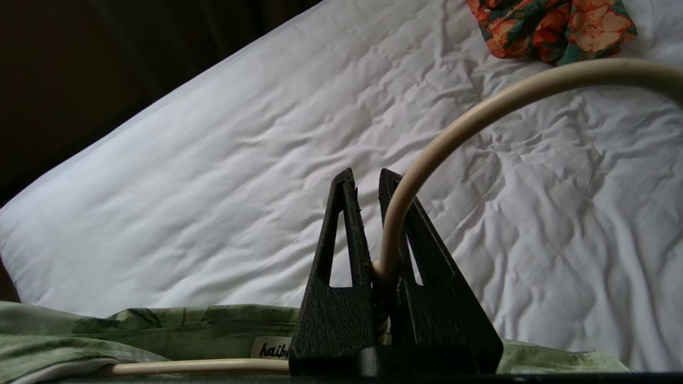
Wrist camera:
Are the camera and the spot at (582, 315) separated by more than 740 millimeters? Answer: no
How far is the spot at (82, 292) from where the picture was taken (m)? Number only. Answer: 0.485
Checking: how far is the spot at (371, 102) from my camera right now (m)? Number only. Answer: 0.648
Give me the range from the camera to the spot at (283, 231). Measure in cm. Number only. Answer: 52.5
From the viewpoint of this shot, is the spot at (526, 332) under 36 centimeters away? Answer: no
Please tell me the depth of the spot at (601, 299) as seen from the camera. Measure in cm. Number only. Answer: 47.0
